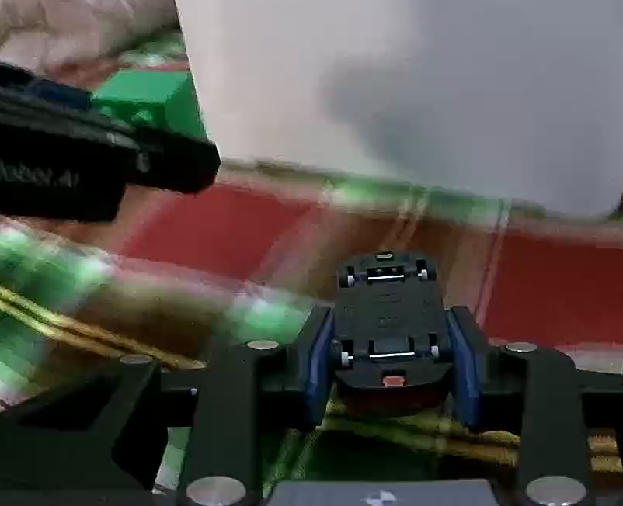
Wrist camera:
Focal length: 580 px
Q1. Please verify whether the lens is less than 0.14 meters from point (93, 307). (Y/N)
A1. N

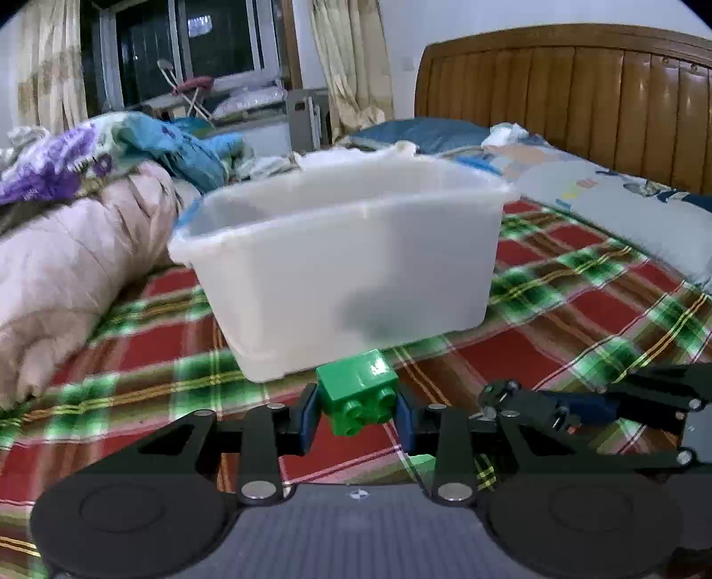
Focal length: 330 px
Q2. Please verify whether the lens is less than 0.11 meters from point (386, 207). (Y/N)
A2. N

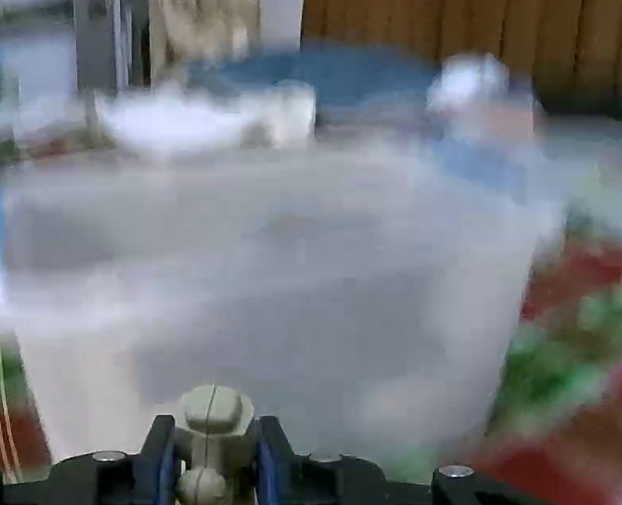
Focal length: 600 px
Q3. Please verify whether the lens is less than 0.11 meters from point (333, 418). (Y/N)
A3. N

